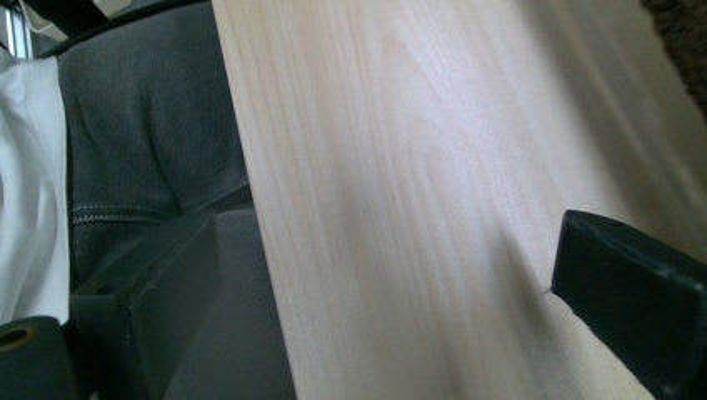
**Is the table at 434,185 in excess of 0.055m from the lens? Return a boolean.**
True

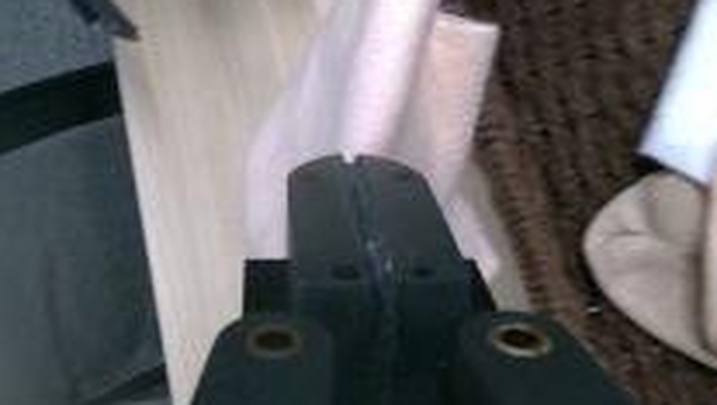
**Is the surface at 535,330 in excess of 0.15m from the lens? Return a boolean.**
False

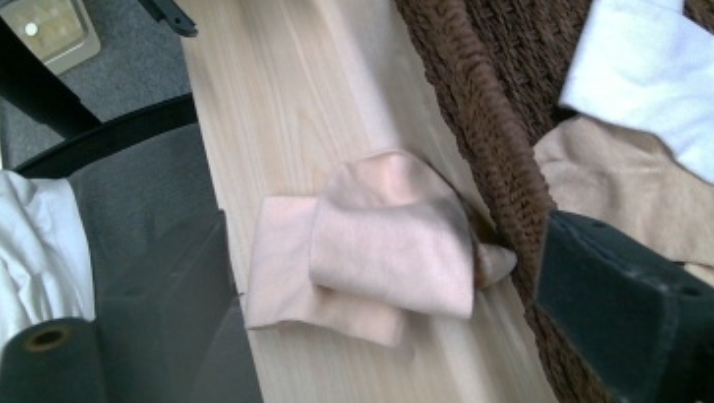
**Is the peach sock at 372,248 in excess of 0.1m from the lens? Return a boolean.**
True

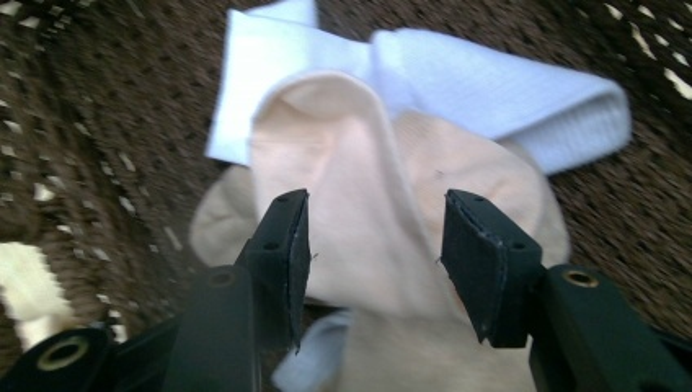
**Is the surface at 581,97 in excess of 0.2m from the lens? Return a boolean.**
False

